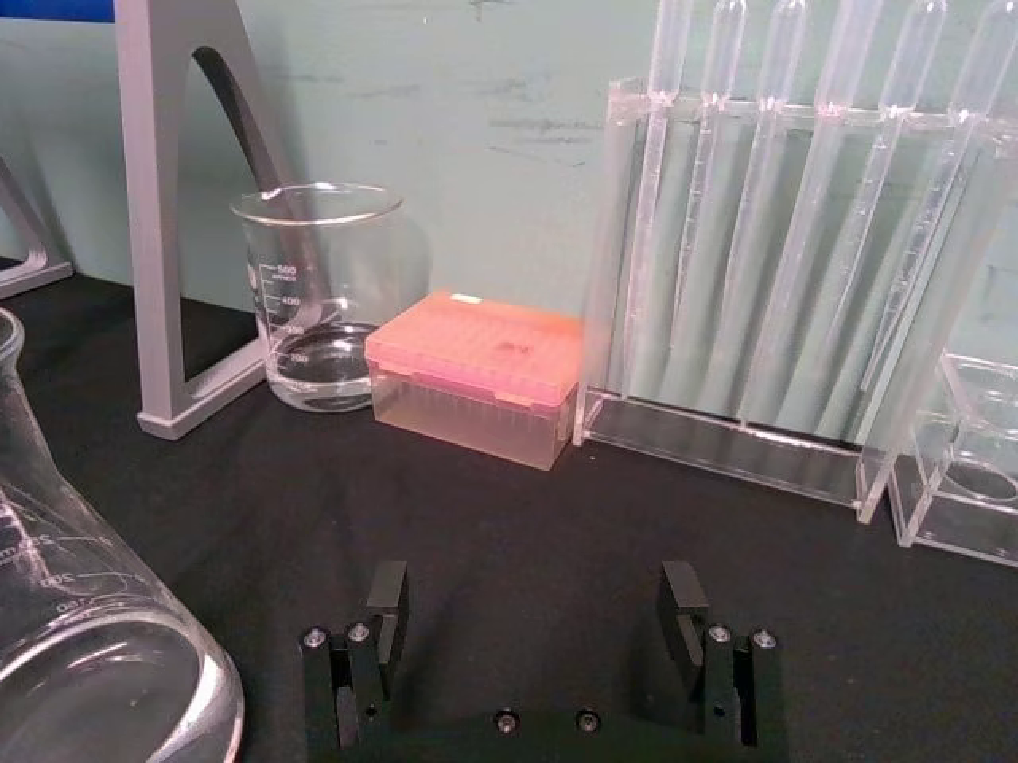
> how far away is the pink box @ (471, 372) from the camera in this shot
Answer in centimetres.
32.9 cm.
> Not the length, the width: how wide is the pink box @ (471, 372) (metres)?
Just about 0.118 m.
